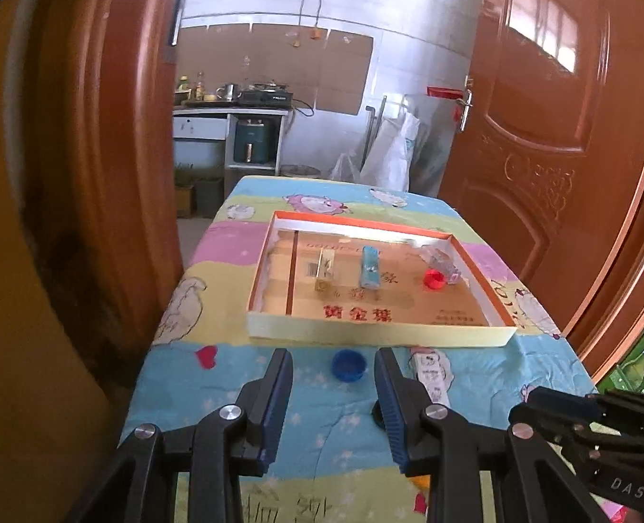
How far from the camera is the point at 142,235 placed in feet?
0.778

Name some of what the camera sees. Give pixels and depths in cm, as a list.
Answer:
- cartoon-print tablecloth (188, 393): 20.4 cm
- blue bottle cap (349, 365): 25.0 cm

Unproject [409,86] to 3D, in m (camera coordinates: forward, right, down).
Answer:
(1.897, 0.652, -1.363)

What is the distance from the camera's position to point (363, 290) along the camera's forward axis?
0.348 m

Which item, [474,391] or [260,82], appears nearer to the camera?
[474,391]

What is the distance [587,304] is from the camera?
0.484m

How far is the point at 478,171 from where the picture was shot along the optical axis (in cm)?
92.0

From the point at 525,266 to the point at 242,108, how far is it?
1.575m

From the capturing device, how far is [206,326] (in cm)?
26.8

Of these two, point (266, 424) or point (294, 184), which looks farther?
point (294, 184)

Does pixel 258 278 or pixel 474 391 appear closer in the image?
pixel 474 391

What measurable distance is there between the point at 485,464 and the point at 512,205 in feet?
2.993

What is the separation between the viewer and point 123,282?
21.3cm

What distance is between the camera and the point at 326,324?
259mm

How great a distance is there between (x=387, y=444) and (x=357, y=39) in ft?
7.648

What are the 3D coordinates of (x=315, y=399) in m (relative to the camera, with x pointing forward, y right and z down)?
(0.221, -0.006, 0.113)

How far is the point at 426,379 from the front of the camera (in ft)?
0.779

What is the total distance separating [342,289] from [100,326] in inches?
10.32
